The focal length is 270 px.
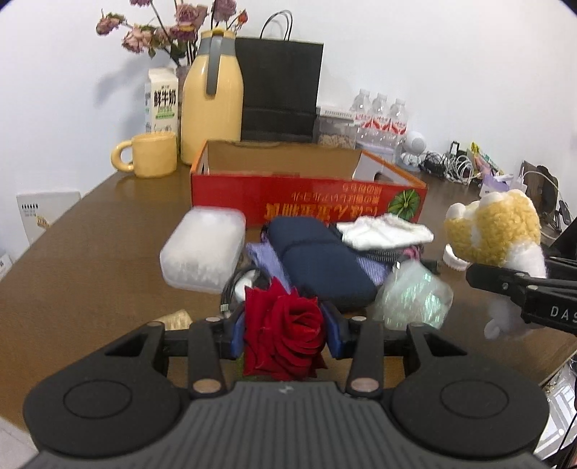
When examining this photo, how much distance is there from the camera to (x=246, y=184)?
0.296 metres

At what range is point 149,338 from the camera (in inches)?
3.19

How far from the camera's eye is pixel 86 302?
0.622 feet

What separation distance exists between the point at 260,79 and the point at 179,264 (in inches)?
22.85

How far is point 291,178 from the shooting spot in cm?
30.3

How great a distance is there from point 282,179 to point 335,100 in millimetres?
587

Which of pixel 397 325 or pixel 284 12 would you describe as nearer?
pixel 397 325

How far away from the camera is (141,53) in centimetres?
58.5

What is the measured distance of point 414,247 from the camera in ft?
0.915

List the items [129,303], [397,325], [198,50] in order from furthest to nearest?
[198,50] > [129,303] > [397,325]

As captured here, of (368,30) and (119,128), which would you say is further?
(119,128)

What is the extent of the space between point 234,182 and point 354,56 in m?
0.675

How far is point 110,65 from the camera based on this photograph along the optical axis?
0.579 m

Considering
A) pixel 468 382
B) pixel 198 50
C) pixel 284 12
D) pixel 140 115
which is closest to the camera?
pixel 468 382

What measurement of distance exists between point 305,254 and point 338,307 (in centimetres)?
5.9

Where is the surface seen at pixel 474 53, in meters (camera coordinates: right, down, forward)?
(0.707, -0.703, 0.635)

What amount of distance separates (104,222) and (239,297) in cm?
24.8

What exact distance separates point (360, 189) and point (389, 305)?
7.45 inches

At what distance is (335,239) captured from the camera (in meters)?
0.269

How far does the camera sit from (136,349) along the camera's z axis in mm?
80

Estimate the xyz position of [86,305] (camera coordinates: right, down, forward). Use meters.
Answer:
(-0.178, 0.057, 0.186)

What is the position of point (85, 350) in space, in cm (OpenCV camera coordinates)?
(-15.3, 8.3, 15.0)

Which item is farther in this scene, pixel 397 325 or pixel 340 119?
pixel 340 119
